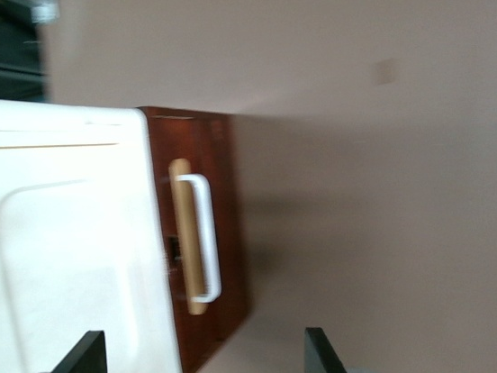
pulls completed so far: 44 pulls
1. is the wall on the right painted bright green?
no, it's a dull beige-grey
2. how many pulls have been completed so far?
44 pulls have been completed so far.
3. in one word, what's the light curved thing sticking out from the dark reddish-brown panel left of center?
handle
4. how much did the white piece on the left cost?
i can't tell its price from a photo.
5. Q: how far are the fingertips from the point @ (226, 212) in centimetres? No need to be exact. Answer in JSON.
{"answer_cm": 39}
